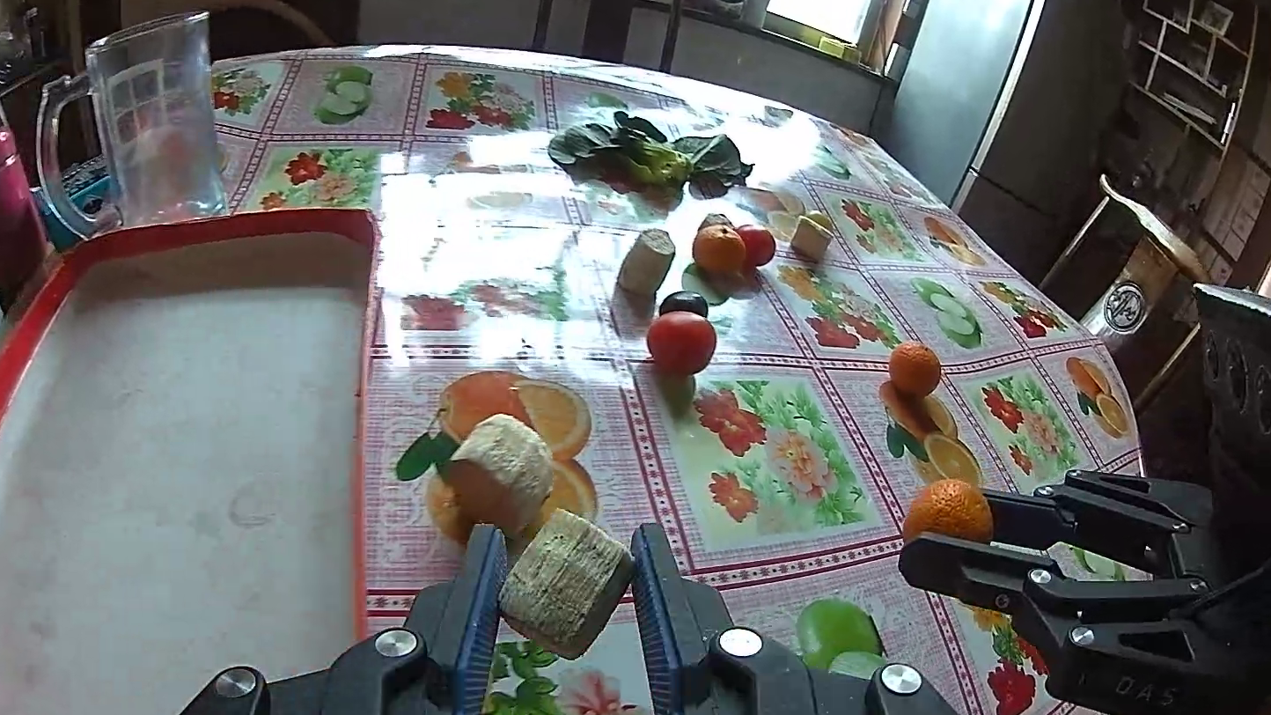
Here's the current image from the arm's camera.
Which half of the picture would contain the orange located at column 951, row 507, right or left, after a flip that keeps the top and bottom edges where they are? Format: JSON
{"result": "left"}
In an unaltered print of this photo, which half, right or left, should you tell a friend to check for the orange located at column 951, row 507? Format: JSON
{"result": "right"}
